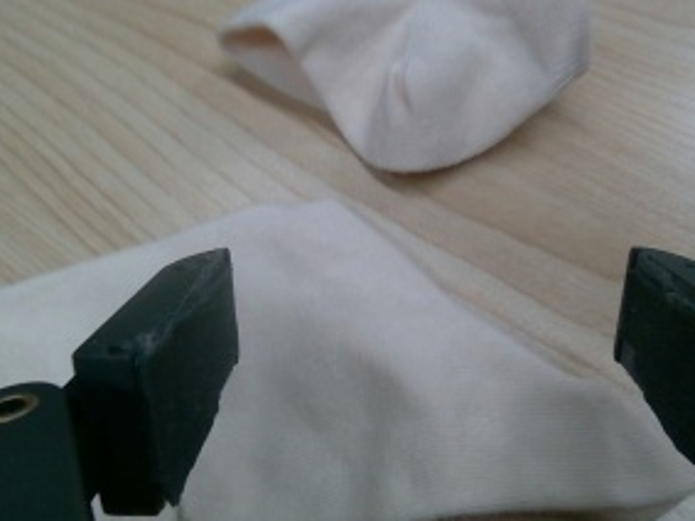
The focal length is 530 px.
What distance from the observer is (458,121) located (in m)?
0.137

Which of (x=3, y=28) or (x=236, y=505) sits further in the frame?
(x=3, y=28)

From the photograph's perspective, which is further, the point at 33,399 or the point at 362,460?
the point at 362,460

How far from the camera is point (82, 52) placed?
18.7 centimetres

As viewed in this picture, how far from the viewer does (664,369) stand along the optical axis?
0.256ft

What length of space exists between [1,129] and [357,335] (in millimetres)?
134

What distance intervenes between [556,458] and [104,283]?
0.381 ft

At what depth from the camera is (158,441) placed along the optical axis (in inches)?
2.71

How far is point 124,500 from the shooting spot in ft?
0.231

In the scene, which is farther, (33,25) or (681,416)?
(33,25)

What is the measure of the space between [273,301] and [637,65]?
12.8cm

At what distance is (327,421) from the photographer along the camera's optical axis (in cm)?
11.7

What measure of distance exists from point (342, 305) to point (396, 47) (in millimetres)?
72

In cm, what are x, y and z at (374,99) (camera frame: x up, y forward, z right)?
(4.4, 14.5, 0.8)

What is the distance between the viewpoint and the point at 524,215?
0.444ft

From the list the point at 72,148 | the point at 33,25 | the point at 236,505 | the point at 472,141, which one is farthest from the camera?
the point at 33,25

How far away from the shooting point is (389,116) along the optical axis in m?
0.138

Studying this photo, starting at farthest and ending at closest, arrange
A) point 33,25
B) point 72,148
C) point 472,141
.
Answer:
point 33,25 > point 72,148 > point 472,141

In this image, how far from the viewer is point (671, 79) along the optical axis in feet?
0.493

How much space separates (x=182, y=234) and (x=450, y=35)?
0.292 ft

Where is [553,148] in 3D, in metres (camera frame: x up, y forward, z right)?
(0.031, 0.144, 0.057)

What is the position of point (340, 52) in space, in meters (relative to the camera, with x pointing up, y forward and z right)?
(0.058, 0.147, -0.002)

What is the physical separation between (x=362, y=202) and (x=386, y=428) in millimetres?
59
